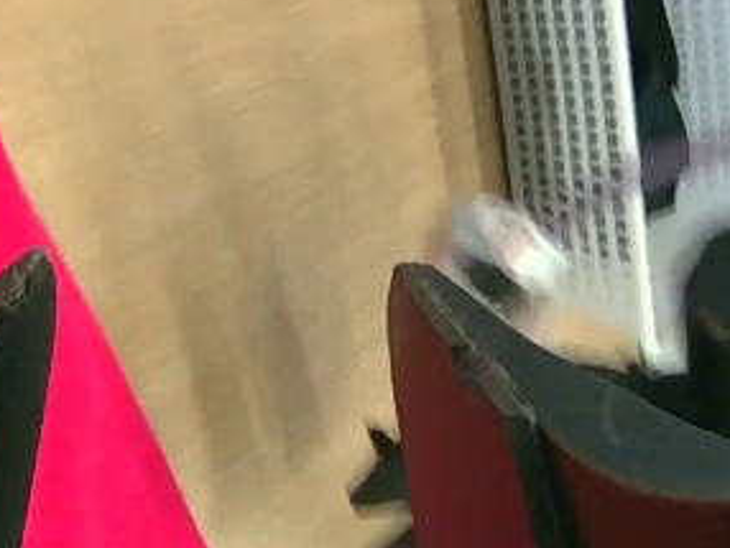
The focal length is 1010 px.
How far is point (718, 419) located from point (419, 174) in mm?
261

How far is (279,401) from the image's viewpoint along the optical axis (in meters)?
0.51

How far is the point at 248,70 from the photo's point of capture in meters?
0.47

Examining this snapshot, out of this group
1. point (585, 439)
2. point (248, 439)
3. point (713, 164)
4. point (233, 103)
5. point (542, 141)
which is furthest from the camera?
point (713, 164)

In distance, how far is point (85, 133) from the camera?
0.39 m

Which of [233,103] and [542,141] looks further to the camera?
[542,141]

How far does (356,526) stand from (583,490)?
20.53 inches

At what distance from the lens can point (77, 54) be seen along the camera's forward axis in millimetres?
384

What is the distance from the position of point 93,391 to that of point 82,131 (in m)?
0.10

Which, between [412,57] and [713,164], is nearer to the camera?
[412,57]

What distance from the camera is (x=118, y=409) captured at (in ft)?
1.37

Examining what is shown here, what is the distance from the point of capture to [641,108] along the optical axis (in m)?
0.73

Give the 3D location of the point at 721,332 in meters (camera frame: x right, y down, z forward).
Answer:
(0.115, 0.018, 0.347)

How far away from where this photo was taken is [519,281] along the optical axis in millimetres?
378

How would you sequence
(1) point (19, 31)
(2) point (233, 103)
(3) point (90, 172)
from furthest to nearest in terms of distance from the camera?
1. (2) point (233, 103)
2. (3) point (90, 172)
3. (1) point (19, 31)

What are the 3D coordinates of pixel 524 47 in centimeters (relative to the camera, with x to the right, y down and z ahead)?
(9.6, -13.8, 61.0)

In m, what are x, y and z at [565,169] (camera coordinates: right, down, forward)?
(0.121, -0.065, 0.627)

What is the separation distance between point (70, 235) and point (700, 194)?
23.03 inches

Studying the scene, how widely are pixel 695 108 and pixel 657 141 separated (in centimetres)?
6.2

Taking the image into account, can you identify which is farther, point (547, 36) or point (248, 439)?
point (547, 36)

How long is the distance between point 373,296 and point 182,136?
0.17m

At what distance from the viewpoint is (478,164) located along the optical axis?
64.4cm

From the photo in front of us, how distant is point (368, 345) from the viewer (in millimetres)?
568
